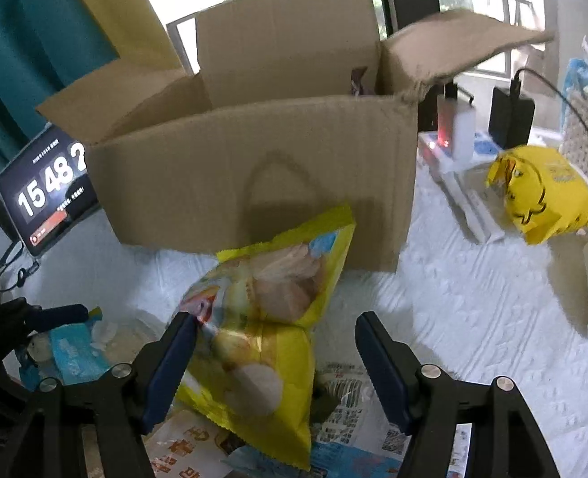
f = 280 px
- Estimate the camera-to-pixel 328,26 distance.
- about 0.277m
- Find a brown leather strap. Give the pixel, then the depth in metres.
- no brown leather strap visible
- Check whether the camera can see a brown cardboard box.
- yes
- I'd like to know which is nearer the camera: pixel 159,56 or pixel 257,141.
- pixel 257,141
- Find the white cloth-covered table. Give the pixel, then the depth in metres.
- 482,321, 0.154m
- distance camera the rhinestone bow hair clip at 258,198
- no rhinestone bow hair clip in view
